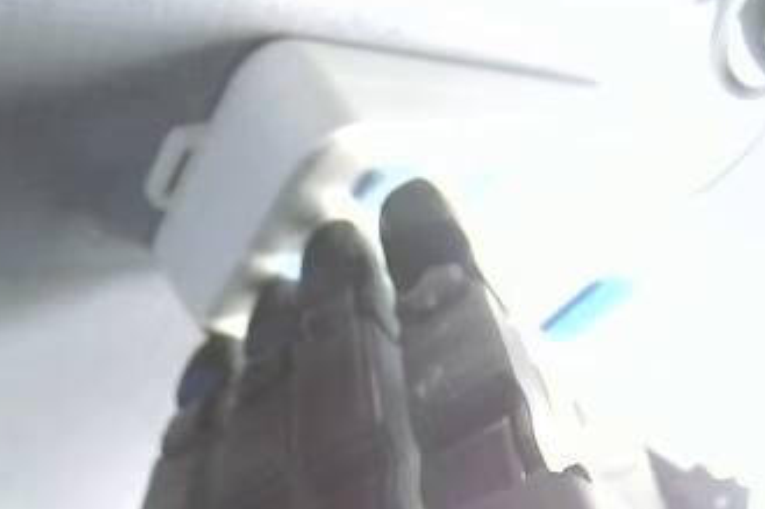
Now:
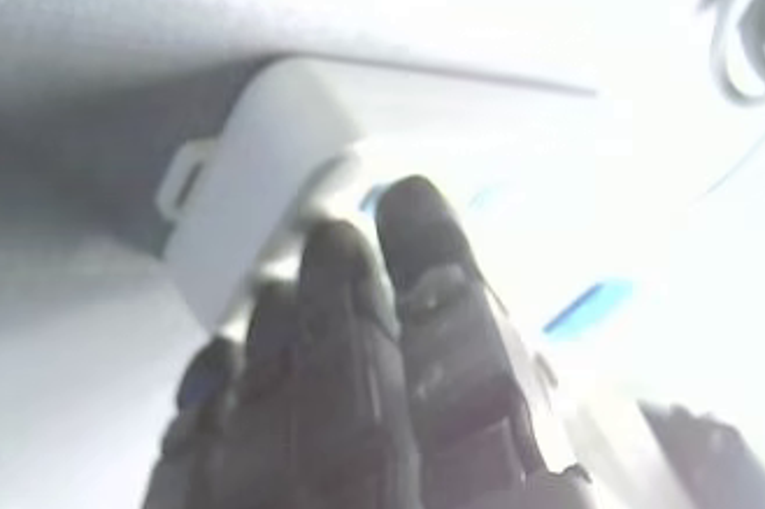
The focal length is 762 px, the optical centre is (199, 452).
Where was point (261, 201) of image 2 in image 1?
[252, 186]
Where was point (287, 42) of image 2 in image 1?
[279, 23]
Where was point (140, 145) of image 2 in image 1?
[128, 128]
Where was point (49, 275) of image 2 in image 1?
[35, 264]
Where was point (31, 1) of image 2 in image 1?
out of view
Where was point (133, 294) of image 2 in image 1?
[122, 284]
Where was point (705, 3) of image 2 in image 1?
out of view
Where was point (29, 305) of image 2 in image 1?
[14, 295]
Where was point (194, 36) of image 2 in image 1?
[182, 14]
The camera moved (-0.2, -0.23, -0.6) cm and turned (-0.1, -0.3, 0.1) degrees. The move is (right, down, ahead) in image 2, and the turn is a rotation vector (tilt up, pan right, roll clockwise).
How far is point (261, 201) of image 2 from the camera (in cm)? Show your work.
In image 1: (252, 186)
Lens distortion: small
With the camera's turn undone = (252, 186) rotated by (0.1, 0.3, -0.1) degrees = (256, 184)
Disparity in y = 184 - 201 = -17 px
Pixels from centre = 184 - 452 = -268 px
Depth = (focal length * move down - pixels from centre * move ahead) / disparity = (762 * (-0.23) - (-268) * (-0.6)) / (-17) = (-175.26 - 160.8) / (-17) = -336.06 / (-17) = 19.8 cm
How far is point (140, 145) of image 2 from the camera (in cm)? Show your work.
In image 1: (128, 128)
Lens distortion: small
With the camera's turn undone = (128, 128) rotated by (0.1, 0.3, -0.1) degrees = (131, 127)
Disparity in y = 127 - 145 = -18 px
Pixels from centre = 127 - 452 = -325 px
Depth = (focal length * move down - pixels from centre * move ahead) / disparity = (762 * (-0.23) - (-325) * (-0.6)) / (-18) = (-175.26 - 195) / (-18) = -370.26 / (-18) = 20.6 cm
